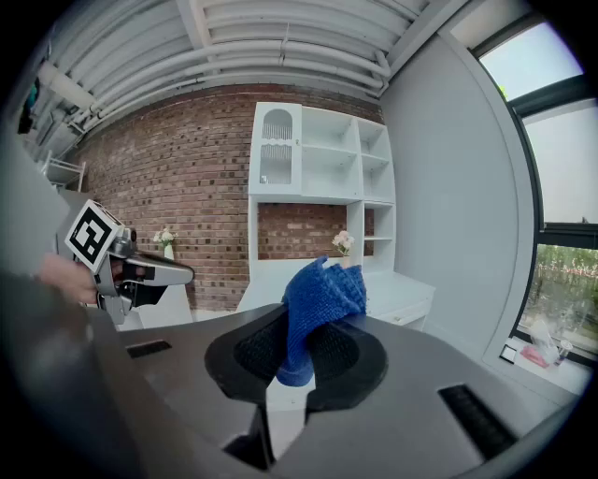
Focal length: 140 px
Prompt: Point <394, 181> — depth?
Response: Its depth is about 1019mm.

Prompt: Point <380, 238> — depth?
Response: Its depth is about 917mm.

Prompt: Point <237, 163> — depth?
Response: Its depth is about 1032mm.

